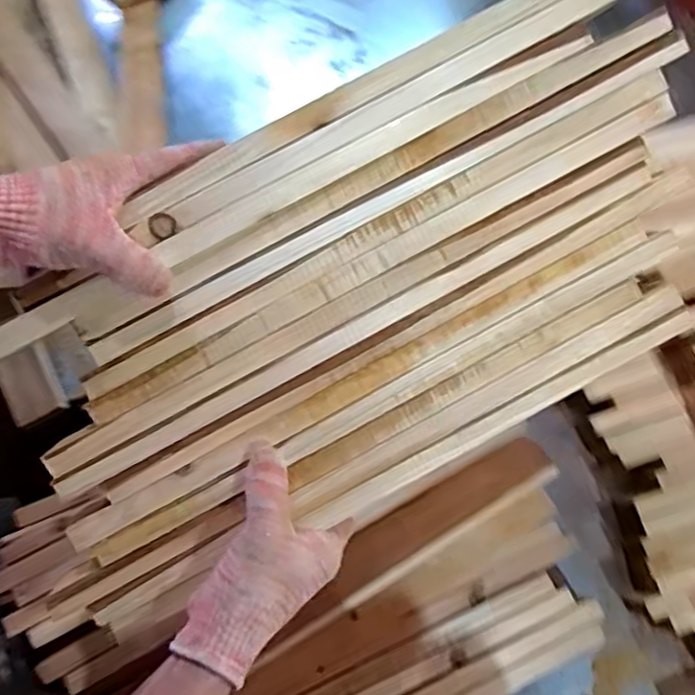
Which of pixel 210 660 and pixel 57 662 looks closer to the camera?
pixel 210 660

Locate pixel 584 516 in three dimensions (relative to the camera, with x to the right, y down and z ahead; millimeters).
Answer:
(257, 183, 717)

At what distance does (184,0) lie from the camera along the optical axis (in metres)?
0.850

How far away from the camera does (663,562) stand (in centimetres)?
69.2

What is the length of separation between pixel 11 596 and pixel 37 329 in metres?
0.313

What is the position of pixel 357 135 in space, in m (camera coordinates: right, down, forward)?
(0.007, -0.152, 0.461)

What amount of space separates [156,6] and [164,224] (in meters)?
0.559

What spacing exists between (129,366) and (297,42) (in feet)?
1.942

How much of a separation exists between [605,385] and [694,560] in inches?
7.76

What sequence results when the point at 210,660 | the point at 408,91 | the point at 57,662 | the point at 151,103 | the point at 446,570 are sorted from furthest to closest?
1. the point at 151,103
2. the point at 446,570
3. the point at 57,662
4. the point at 408,91
5. the point at 210,660

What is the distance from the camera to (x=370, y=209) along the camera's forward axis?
0.469 m

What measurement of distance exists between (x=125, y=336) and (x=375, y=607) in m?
0.382

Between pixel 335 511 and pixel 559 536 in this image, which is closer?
pixel 335 511

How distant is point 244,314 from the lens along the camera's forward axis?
462 millimetres

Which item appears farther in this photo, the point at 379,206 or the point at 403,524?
the point at 403,524

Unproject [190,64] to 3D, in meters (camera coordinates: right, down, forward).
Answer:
(-0.205, -0.368, 0.827)

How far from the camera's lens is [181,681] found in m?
0.424

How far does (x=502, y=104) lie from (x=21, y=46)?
64.8 cm

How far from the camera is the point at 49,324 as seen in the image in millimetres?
433

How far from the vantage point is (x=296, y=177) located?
0.455m

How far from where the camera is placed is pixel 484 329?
49.0cm

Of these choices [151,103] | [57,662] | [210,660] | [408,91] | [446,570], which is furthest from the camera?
[151,103]

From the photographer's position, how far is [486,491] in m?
0.658
